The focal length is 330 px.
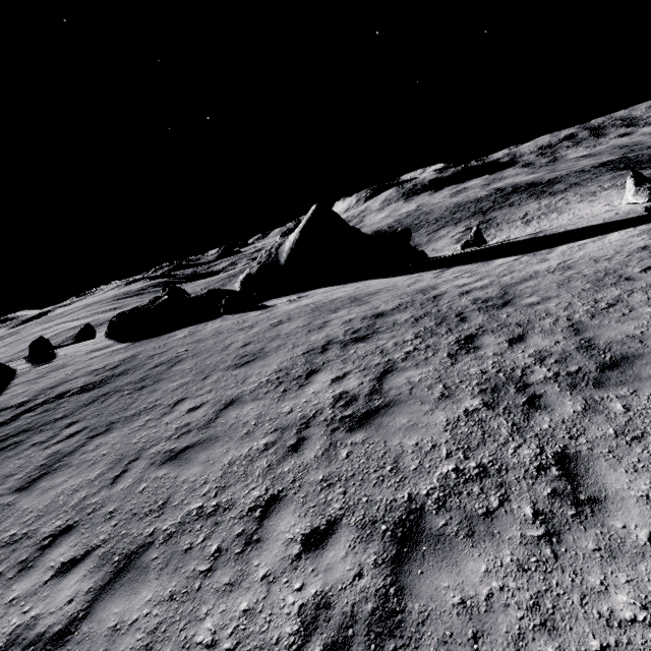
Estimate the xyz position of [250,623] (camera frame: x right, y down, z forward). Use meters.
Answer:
(-0.82, 3.25, 3.56)

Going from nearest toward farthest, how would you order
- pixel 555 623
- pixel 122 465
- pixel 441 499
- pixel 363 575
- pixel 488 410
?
pixel 555 623 < pixel 363 575 < pixel 441 499 < pixel 488 410 < pixel 122 465

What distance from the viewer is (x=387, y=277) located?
1978cm

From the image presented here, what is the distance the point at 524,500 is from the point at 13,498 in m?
10.3

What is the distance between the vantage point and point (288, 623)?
3.45m

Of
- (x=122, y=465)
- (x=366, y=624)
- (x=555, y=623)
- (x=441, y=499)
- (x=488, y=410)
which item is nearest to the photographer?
(x=555, y=623)

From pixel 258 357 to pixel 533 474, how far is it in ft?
28.0

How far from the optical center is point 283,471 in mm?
5590

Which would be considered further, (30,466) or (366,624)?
(30,466)

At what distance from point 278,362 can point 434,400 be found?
5.36 m

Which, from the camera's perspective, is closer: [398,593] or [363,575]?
[398,593]

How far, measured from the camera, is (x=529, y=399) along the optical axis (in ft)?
17.7

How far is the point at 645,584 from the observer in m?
2.87

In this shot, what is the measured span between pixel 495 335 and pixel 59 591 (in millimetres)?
9196

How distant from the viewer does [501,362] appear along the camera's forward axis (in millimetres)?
6582

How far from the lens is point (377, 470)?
4980 millimetres

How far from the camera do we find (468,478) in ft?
14.3

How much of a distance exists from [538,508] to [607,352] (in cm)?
374

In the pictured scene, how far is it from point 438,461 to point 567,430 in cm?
182

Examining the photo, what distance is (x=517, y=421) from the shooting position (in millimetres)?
5023

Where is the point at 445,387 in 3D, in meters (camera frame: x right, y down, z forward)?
(2.35, 1.21, 6.40)

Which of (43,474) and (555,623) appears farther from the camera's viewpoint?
(43,474)

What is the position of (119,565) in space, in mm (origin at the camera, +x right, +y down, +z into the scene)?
(-3050, 3547, 4820)
